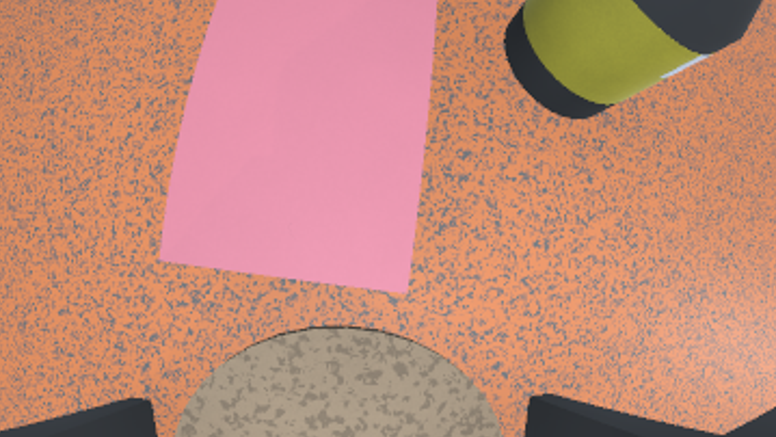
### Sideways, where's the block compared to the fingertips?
Left by 4 mm

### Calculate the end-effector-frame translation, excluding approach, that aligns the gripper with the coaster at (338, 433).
Left by 0 mm, up by 1 mm

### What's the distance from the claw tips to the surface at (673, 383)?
125 mm

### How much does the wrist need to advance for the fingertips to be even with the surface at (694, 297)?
6 mm

